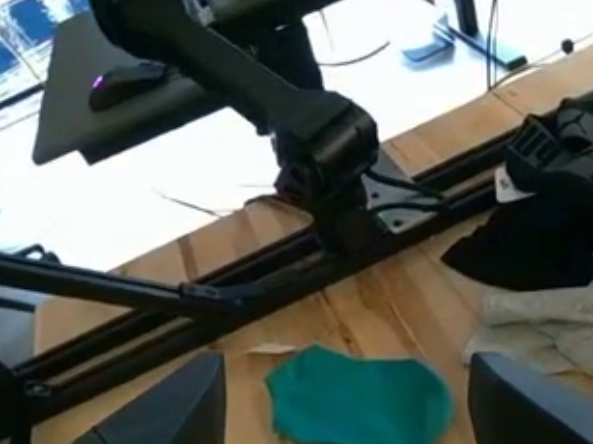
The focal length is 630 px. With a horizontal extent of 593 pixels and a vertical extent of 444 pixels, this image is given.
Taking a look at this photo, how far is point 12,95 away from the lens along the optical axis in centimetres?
335.5

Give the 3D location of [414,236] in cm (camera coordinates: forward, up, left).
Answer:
(61.3, -1.5, -11.5)

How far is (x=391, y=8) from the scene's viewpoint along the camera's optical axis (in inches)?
123.54

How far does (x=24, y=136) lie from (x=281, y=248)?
3193 millimetres

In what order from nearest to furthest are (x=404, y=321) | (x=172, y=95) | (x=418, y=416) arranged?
(x=418, y=416), (x=404, y=321), (x=172, y=95)

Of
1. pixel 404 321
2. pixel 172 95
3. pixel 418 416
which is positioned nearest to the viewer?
pixel 418 416

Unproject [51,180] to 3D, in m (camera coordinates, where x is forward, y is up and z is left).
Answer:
(2.973, 0.191, 1.154)

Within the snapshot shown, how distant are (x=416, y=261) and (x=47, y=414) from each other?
1.264 ft

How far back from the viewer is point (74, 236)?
8.294 feet

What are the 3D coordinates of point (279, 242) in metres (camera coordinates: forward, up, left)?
(0.658, -0.022, 0.018)

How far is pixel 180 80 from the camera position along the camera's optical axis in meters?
0.950

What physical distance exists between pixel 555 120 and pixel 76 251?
2.188 m

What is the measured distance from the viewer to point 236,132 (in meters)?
2.751

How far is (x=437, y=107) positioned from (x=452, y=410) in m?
2.013

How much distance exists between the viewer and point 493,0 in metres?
2.795

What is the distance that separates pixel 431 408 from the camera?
0.457m

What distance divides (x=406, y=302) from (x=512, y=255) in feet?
0.329

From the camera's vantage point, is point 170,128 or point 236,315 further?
point 170,128

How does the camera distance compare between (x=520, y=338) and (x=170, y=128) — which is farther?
(x=170, y=128)

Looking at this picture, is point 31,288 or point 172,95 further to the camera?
point 172,95

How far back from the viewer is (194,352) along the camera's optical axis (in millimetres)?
606

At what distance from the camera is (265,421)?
51.3cm

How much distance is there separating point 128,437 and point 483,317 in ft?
1.534
